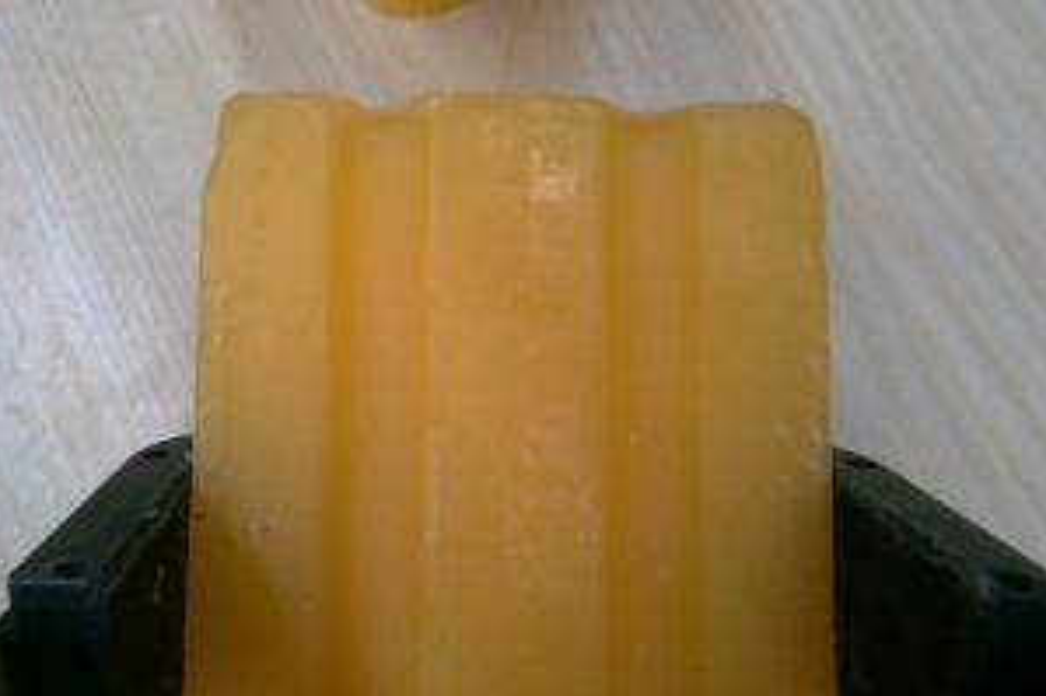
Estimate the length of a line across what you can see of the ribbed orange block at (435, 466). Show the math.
Actual span: about 6.8 cm
Opposite edges: (197, 466), (830, 466)
Span in pixels = 830 - 197 = 633 px
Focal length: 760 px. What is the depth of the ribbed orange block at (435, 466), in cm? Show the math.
Distance from the camera = focal length * actual span / span in pixels = 760 * 6.8 / 633 = 8.2 cm
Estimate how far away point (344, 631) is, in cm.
8.0
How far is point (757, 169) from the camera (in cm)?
8.4
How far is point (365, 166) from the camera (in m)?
0.085
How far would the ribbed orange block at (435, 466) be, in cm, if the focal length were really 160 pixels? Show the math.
Distance from the camera = focal length * actual span / span in pixels = 160 * 6.8 / 633 = 1.7 cm
